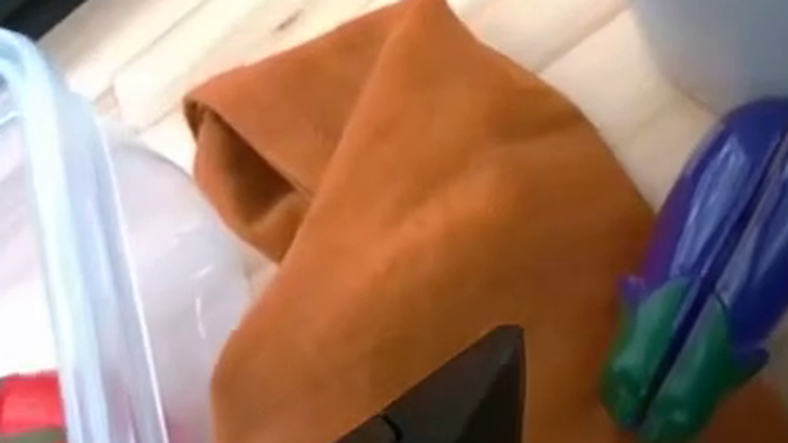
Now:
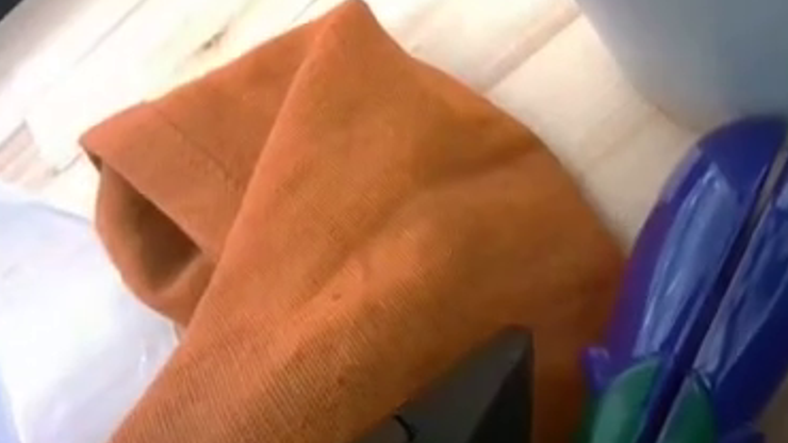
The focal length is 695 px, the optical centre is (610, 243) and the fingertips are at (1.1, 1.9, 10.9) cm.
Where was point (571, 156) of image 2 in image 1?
[608, 132]
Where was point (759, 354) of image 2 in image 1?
[767, 288]
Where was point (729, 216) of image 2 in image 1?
[744, 180]
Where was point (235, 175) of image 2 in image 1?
[325, 130]
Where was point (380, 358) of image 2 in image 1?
[452, 279]
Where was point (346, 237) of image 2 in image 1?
[426, 180]
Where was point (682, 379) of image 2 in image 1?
[704, 303]
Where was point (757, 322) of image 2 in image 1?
[766, 263]
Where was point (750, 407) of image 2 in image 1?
[759, 328]
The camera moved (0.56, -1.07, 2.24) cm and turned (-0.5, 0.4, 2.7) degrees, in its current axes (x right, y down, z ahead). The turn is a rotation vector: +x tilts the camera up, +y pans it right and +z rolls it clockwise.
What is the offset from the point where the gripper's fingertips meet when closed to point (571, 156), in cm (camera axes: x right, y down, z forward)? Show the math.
Same point in image 1: (608, 132)
Lens distortion: small
Corrected for the turn = (608, 132) rotated by (0.5, -0.4, -2.7) degrees = (598, 126)
Shift in y = 126 - 156 = -30 px
Pixels from centre = 126 - 243 = -117 px
Depth = (focal length × move down - pixels from centre × move ahead) / shift = (695 × (-1.07) - (-117) × 2.24) / (-30) = (-743.65 - (-262.08)) / (-30) = -481.57 / (-30) = 16.1 cm
Right of the camera = (x - centre x) × depth / focal length = (571 - 610) × 16.1 / 695 = -0.9 cm
Down from the camera = (y - centre y) × depth / focal length = (156 - 243) × 16.1 / 695 = -2.0 cm
From the fingertips = (right, down, depth) - fingertips = (-0.9, -2.0, 16.1) - (1.1, 1.9, 10.9) = (-2.0, -3.9, 5.2) cm
Would the fingertips close on that exact spot? no
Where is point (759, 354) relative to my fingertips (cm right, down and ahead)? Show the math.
Same point in image 1: (767, 288)
Lens distortion: small
Corrected for the turn = (767, 288) rotated by (0.5, -0.4, -2.7) degrees = (764, 275)
Shift in y = 275 - 354 = -79 px
Pixels from centre = 275 - 243 = 32 px
Depth = (focal length × move down - pixels from centre × move ahead) / shift = (695 × (-1.07) - 32 × 2.24) / (-79) = (-743.65 - 71.68) / (-79) = -815.33 / (-79) = 10.3 cm
Right of the camera = (x - centre x) × depth / focal length = (759 - 610) × 10.3 / 695 = 2.2 cm
Down from the camera = (y - centre y) × depth / focal length = (354 - 243) × 10.3 / 695 = 1.6 cm
From the fingertips = (right, down, depth) - fingertips = (2.2, 1.6, 10.3) - (1.1, 1.9, 10.9) = (1.1, -0.3, -0.6) cm
Would the fingertips close on that exact spot? yes
